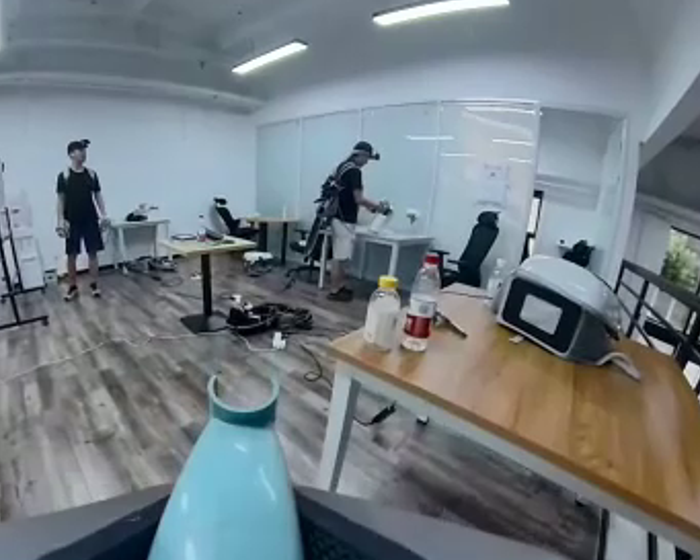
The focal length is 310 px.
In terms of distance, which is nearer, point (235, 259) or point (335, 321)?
point (335, 321)

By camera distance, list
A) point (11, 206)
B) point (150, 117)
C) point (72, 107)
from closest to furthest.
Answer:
point (11, 206), point (72, 107), point (150, 117)

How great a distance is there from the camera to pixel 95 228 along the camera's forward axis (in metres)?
2.758

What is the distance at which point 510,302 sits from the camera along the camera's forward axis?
3.311 feet

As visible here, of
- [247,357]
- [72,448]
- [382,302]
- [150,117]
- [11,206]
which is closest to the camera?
[382,302]

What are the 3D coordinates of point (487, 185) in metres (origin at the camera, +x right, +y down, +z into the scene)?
(1.615, -1.097, 3.738)

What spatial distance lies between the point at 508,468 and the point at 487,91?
3807 millimetres

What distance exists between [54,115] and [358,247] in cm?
482.2

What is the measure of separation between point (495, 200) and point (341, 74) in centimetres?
280.4

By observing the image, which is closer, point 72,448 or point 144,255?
point 72,448

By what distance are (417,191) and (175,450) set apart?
3956 millimetres

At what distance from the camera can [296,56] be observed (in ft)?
15.694

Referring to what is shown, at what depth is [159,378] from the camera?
5.375ft

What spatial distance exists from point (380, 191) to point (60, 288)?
15.037 ft

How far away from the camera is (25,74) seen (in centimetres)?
220.4

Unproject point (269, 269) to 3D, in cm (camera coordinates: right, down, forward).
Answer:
(-121.2, -17.8, 475.2)

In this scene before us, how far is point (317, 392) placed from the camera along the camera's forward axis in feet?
5.955

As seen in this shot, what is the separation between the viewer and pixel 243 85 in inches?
198.62

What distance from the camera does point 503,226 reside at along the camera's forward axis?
3.712 m

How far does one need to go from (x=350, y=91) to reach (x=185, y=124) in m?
2.672

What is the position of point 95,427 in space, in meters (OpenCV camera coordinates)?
(-1.255, 0.738, 1.105)

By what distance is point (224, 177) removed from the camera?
5353mm

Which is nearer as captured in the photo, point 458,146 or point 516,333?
point 516,333
